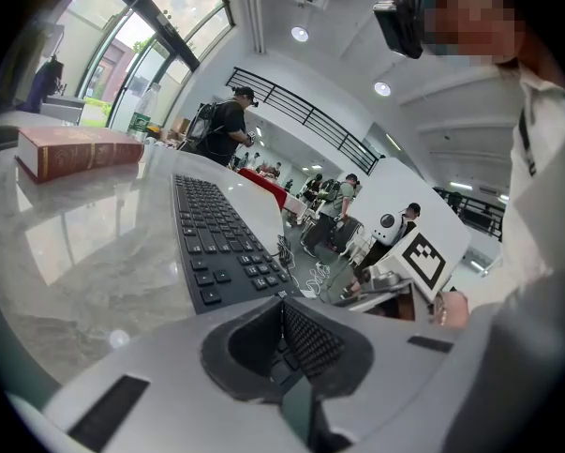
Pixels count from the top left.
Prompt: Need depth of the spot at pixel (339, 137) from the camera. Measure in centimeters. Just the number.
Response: 470.6

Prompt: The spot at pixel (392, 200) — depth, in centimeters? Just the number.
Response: 346.0

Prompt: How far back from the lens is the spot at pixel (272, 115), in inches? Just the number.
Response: 163.8

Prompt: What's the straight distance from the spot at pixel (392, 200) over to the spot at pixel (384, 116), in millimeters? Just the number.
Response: 4234

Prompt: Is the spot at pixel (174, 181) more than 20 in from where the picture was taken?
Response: no

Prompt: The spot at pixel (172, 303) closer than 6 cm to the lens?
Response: no

